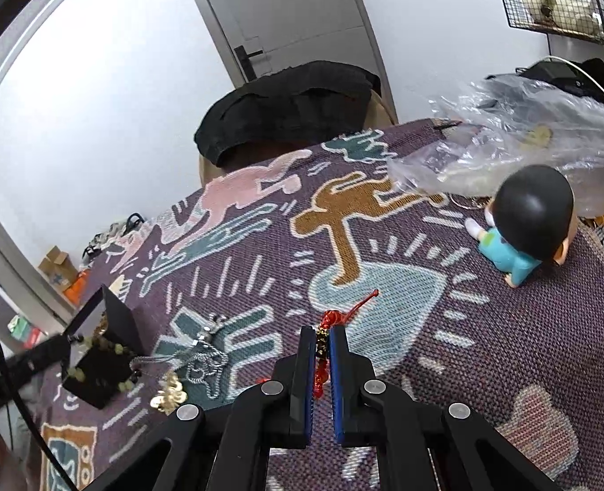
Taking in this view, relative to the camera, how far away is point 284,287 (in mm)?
256

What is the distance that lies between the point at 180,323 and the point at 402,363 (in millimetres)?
230

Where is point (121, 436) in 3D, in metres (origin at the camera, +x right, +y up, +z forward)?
(-0.187, -0.185, 0.179)

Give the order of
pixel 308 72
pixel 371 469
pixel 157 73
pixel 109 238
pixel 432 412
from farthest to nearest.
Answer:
pixel 109 238, pixel 157 73, pixel 308 72, pixel 371 469, pixel 432 412

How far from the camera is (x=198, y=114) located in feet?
4.852

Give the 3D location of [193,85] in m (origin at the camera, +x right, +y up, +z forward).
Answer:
(-0.666, 0.975, 1.363)

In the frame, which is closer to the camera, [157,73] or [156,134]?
[157,73]

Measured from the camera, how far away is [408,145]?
38.1 centimetres

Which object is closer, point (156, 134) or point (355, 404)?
point (355, 404)

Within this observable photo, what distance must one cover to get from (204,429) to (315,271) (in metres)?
0.201

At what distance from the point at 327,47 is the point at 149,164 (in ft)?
4.449

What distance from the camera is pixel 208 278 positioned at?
31.3cm

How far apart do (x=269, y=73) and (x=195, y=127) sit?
22.20 inches

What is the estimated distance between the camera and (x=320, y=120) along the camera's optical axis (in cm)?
60.1

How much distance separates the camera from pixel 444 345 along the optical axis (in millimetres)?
154

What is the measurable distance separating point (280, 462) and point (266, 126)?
2.192 ft

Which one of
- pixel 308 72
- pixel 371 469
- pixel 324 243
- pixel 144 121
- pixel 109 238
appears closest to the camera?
pixel 371 469

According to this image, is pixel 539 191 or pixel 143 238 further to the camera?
pixel 143 238

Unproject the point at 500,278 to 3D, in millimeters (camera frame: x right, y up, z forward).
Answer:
(155, -23, 172)

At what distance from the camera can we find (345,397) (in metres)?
0.072

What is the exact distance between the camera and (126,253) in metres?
0.499

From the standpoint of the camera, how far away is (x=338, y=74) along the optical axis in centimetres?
59.6

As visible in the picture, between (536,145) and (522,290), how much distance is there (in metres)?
0.138
